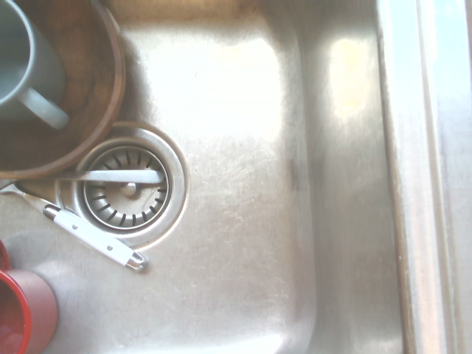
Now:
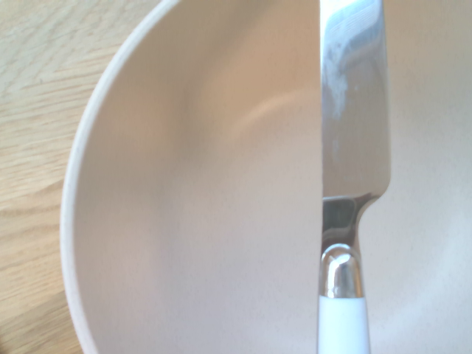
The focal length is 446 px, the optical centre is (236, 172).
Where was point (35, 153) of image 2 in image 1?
out of view
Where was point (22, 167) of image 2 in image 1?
out of view
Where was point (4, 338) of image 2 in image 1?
out of view
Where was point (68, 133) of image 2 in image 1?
out of view
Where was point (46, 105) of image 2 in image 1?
out of view
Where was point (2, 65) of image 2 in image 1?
out of view
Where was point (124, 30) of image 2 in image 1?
out of view
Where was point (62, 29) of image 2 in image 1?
out of view
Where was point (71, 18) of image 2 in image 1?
out of view
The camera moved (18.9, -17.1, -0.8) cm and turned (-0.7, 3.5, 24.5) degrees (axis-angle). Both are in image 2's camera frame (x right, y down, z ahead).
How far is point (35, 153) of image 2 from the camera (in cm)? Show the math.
In image 1: out of view, so can't triangulate
Depth by eye ≈ 22.1 cm
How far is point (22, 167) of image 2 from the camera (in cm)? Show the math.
In image 1: out of view, so can't triangulate
Depth by eye ≈ 22.1 cm
